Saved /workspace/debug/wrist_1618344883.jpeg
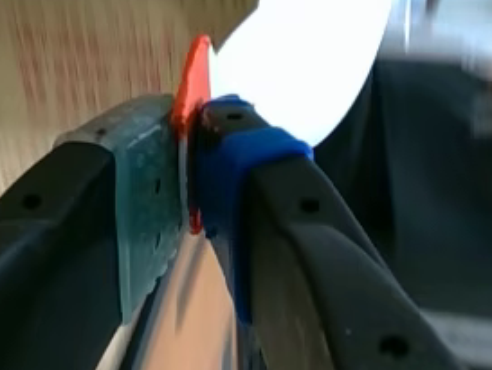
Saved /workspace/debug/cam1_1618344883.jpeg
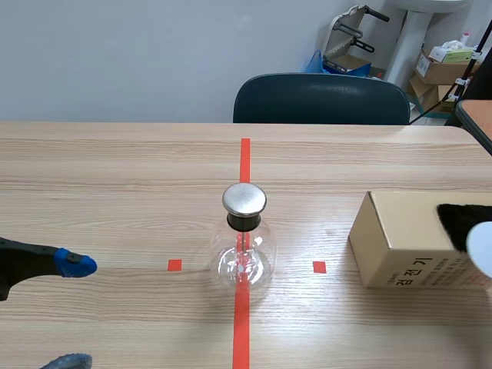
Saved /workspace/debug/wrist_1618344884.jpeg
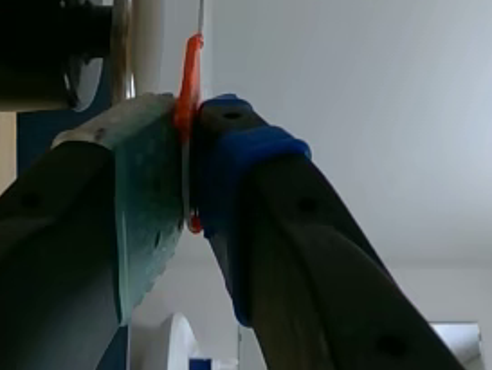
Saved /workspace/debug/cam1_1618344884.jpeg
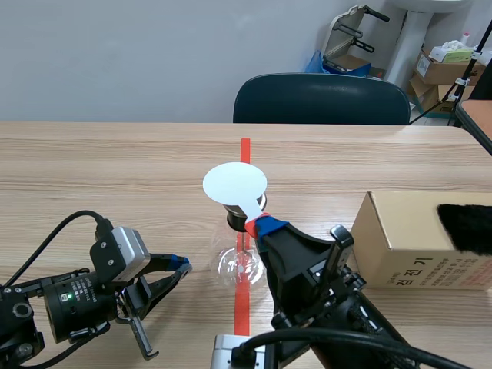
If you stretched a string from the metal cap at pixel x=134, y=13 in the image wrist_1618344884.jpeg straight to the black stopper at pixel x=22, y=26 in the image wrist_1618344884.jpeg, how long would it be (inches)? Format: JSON {"estimate_in": 0.9}
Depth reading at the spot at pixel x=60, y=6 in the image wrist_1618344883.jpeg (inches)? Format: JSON {"estimate_in": 7.3}
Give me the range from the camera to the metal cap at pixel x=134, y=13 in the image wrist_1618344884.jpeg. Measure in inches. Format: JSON {"estimate_in": 5.5}
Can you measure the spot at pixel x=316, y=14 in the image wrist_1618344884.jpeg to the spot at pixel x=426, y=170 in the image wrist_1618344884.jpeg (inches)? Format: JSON {"estimate_in": 31.1}
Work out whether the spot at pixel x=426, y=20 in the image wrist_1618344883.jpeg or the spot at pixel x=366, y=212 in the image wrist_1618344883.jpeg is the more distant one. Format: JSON {"estimate": "spot at pixel x=426, y=20 in the image wrist_1618344883.jpeg"}
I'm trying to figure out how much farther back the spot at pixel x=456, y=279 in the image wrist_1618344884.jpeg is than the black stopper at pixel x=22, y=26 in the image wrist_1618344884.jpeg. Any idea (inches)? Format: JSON {"estimate_in": 104.9}
